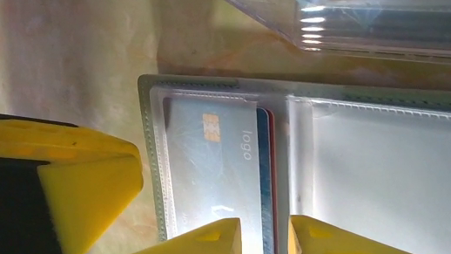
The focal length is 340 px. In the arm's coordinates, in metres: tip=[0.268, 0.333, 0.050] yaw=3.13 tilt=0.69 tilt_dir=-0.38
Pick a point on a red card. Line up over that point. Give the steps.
Red card: at (270, 178)
Where the gripper would land: (313, 194)
Error right in the image ≈ -0.017 m
Error up in the image ≈ 0.002 m
Image right, in the arm's axes = (cos(yaw), sin(yaw)) = (cos(3.13), sin(3.13)) = (-1.000, 0.012)
Image up, in the arm's axes = (-sin(yaw), cos(yaw)) = (-0.012, -1.000)
Move = error right × image right + error up × image up = -0.017 × (-1.000, 0.012) + 0.002 × (-0.012, -1.000) = (0.017, -0.002) m
Target = tip + move = (0.268, 0.333) + (0.017, -0.002) = (0.285, 0.331) m
Distance to move = √(0.017² + (-0.002)²) = 0.017 m
Lined up already (within 0.02 m)? 0.017 < 0.02, so yes
